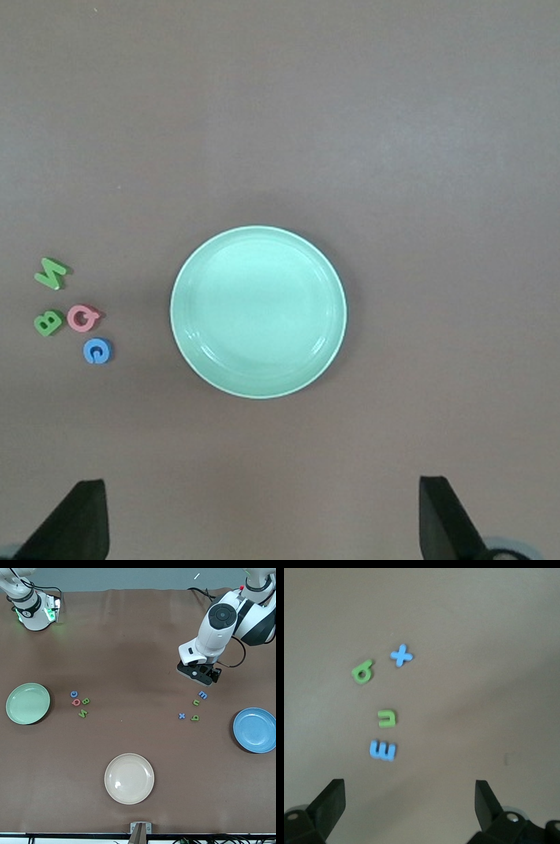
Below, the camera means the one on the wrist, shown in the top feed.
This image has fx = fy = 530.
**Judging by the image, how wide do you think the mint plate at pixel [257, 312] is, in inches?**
7.8

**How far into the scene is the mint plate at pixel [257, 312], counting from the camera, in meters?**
0.617

